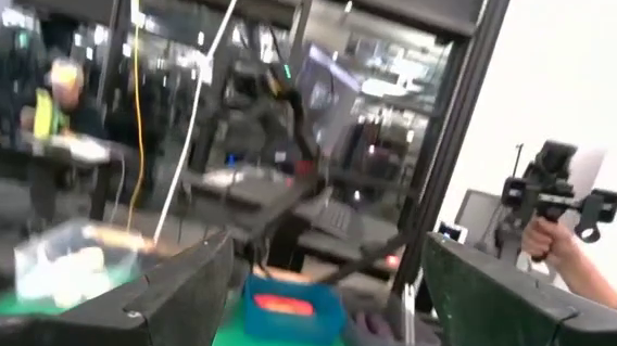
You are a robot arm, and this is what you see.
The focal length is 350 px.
**Question:** From the camera's point of view, is the spot at pixel [530, 146] more than 2 meters away? Yes or no?
**Answer:** Yes.

**Question:** From the camera's point of view, is the spot at pixel [15, 26] more than 1 meter away? Yes or no?
**Answer:** Yes.

**Question:** From the camera's point of view, is the spot at pixel [600, 75] more than 6.4 meters away? Yes or no?
**Answer:** No.

**Question:** From the camera's point of view, is the spot at pixel [210, 144] more than 0.6 meters away? Yes or no?
**Answer:** Yes.

